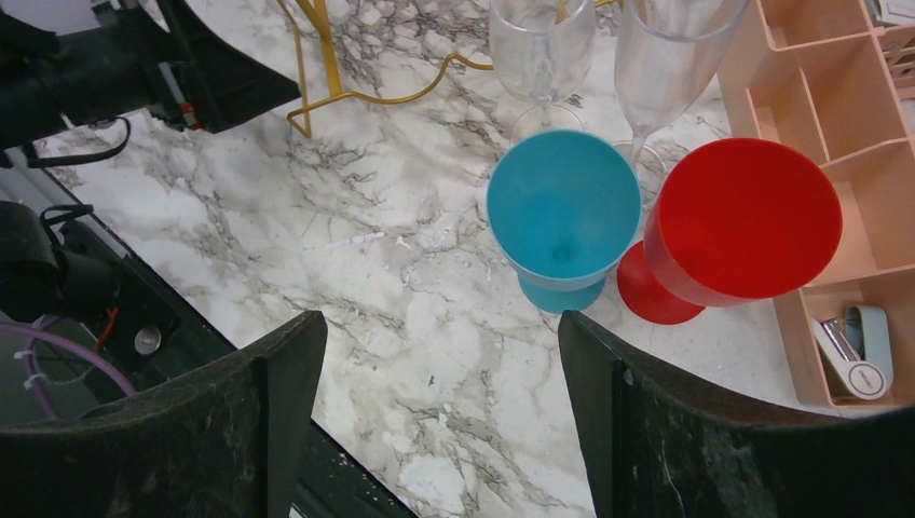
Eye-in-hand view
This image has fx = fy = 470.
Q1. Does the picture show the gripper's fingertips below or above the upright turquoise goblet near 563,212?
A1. Below.

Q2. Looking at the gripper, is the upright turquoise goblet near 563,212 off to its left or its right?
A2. Right.

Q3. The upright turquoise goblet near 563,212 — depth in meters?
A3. 0.327 m.

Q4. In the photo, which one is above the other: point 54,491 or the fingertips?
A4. The fingertips.

